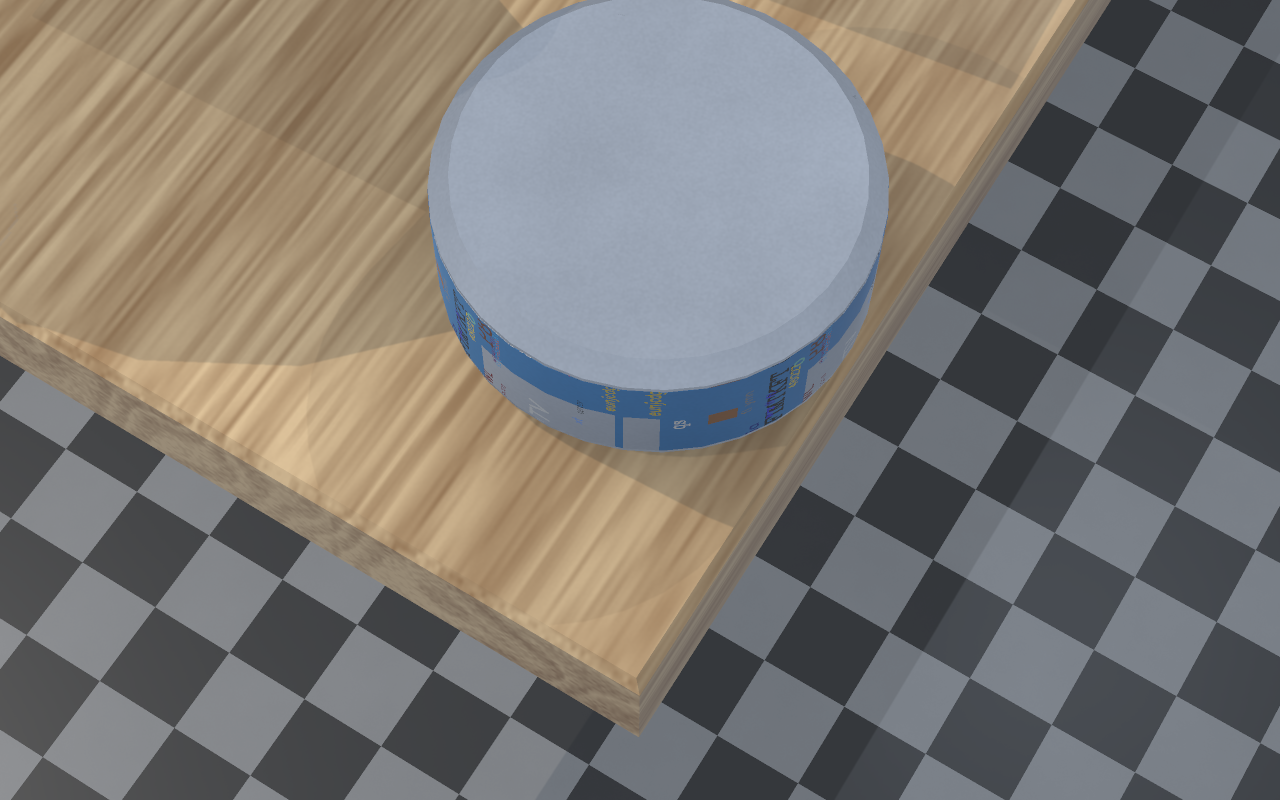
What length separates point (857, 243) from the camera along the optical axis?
0.426m

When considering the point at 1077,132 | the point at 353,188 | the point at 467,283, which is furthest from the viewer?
the point at 1077,132

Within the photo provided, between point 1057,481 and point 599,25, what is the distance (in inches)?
31.77

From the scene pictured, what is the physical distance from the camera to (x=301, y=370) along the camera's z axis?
45.3cm

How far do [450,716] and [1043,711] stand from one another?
0.291m

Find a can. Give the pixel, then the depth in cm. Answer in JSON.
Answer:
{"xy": [657, 220], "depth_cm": 42.7}

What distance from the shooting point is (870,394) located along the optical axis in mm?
1233

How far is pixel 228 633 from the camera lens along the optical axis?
1.175 meters

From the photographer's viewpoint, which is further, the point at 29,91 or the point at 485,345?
the point at 29,91

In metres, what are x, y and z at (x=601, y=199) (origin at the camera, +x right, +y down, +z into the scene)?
(-0.007, -0.036, 0.429)

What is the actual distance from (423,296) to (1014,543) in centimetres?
77.9

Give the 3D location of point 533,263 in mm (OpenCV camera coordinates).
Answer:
(-19, -24, 423)

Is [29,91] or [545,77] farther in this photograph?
[29,91]

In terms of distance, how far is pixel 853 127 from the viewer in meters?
0.436

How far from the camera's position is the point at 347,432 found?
17.61 inches

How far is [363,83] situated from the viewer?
48.1 cm

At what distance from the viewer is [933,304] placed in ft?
4.121

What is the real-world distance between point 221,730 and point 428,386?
739 mm
